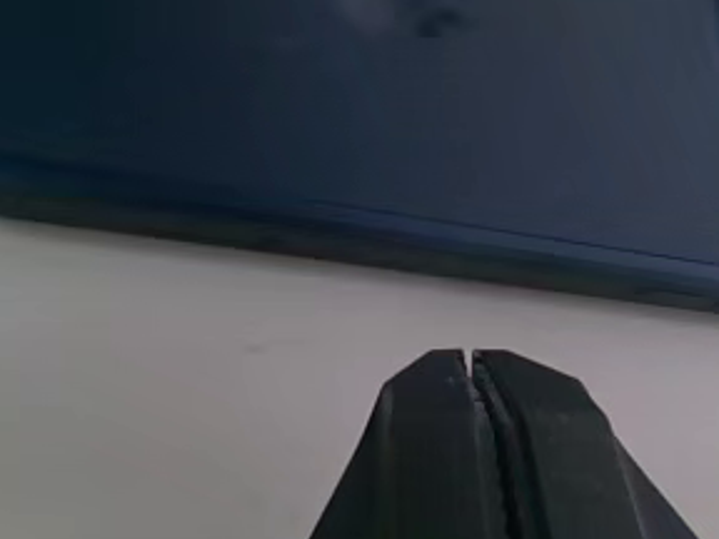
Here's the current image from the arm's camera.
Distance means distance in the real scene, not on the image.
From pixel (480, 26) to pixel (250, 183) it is 5.2 centimetres.
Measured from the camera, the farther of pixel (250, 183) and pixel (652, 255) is pixel (652, 255).
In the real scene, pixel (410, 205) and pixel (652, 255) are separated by 4.1 centimetres, point to point.
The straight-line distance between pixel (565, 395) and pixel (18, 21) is 8.4 centimetres.
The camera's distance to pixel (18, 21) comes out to 12.3 centimetres.
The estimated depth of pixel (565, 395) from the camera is 7.9 centimetres.
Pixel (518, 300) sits 14.8 centimetres from the camera.
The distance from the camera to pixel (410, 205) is 13.4 centimetres.
